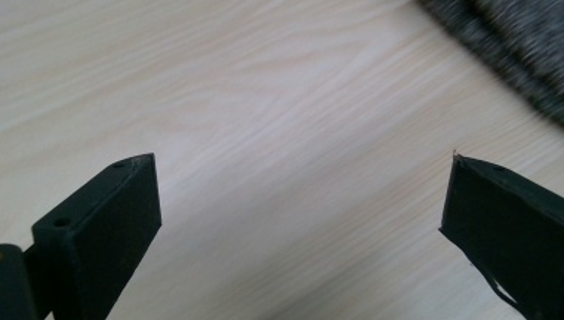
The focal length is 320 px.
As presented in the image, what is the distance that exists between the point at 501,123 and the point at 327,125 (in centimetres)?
8.6

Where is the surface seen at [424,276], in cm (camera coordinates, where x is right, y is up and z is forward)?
(5.8, -4.8, 13.4)

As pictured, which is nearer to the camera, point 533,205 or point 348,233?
point 533,205

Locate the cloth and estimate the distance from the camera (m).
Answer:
[520,34], 0.174 m

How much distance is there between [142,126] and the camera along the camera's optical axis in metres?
0.166

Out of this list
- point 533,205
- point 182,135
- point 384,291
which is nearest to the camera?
point 533,205

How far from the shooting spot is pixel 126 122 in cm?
16.8

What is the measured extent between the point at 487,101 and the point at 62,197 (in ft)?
0.714

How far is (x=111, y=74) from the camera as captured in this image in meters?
0.181

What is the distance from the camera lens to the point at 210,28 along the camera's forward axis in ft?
0.635

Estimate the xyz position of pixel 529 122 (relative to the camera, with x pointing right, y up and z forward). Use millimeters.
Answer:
(123, 19, 162)

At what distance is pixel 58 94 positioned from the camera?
0.577ft

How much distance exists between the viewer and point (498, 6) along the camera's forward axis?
17.8 centimetres

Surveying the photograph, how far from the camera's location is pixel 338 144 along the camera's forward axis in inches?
6.28

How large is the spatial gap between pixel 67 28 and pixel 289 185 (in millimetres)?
175

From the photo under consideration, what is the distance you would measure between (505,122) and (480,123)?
0.012 meters

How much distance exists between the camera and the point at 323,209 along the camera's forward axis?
0.480 ft

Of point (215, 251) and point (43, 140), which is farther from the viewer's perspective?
point (43, 140)
